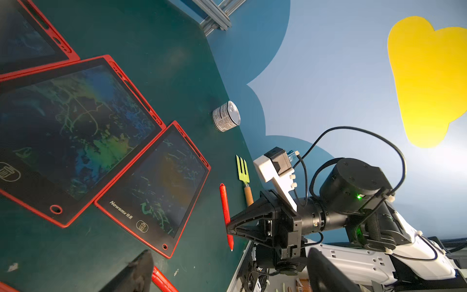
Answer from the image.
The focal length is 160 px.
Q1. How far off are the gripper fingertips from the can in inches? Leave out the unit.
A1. 16

